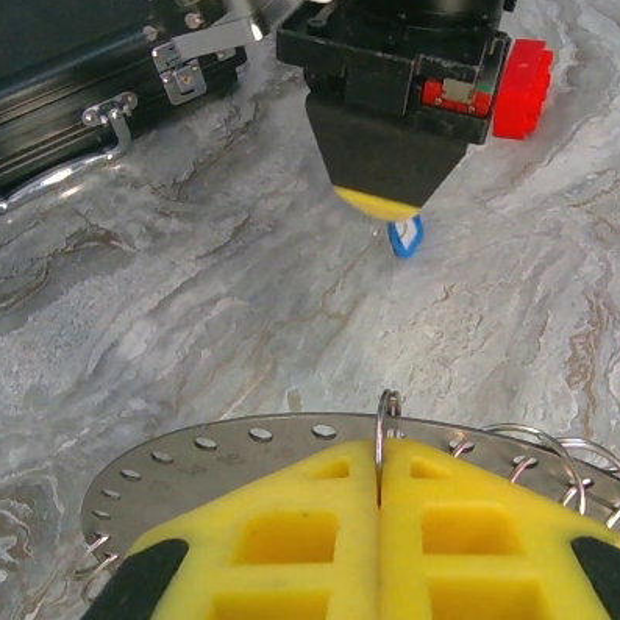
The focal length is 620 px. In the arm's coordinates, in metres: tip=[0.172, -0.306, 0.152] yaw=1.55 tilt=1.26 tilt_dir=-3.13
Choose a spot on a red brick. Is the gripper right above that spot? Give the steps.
Red brick: pixel (522, 88)
Spot straight below the gripper: below the picture
Gap right in the picture: about 0.073 m
Gap up in the picture: about 0.274 m
Picture right, in the arm's axes = (cos(yaw), sin(yaw)) = (cos(1.55), sin(1.55)) = (0.021, 1.000)
Picture up, in the arm's axes = (-sin(yaw), cos(yaw)) = (-1.000, 0.021)
Move = gap right * picture right + gap up * picture up = 0.073 * (0.021, 1.000) + 0.274 * (-1.000, 0.021) = (-0.272, 0.079) m
Goal = tip + move = (0.172, -0.306) + (-0.272, 0.079) = (-0.100, -0.227) m
Distance to move = sqrt((-0.272)^2 + 0.079^2) = 0.283 m
Lined up (within 0.02 m)? 0.283 >= 0.02, so no
